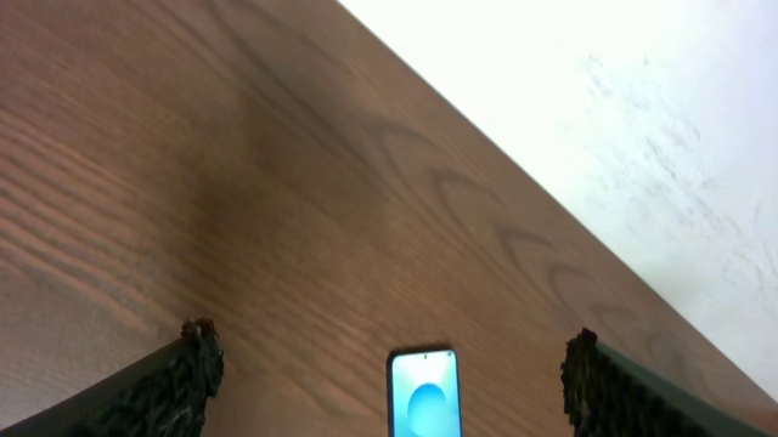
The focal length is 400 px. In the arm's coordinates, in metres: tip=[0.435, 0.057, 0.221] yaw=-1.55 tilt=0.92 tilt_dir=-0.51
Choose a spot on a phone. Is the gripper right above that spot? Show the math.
Phone: at (422, 369)
Going straight down, the gripper lands at: (209, 345)
Gap right in the picture ≈ 0.181 m
Gap up in the picture ≈ -0.020 m
Picture right, in the arm's axes = (cos(yaw), sin(yaw)) = (cos(-1.55), sin(-1.55)) = (0.021, -1.000)
Picture up, in the arm's axes = (-sin(yaw), cos(yaw)) = (1.000, 0.021)
Move = gap right × picture right + gap up × picture up = 0.181 × (0.021, -1.000) + (-0.020) × (1.000, 0.021) = (-0.016, -0.181) m
Target = tip + move = (0.435, 0.057) + (-0.016, -0.181) = (0.419, -0.124) m
Distance to move = √((-0.016)² + (-0.181)²) = 0.182 m
Lined up (within 0.02 m)? 0.182 ≥ 0.02, so no
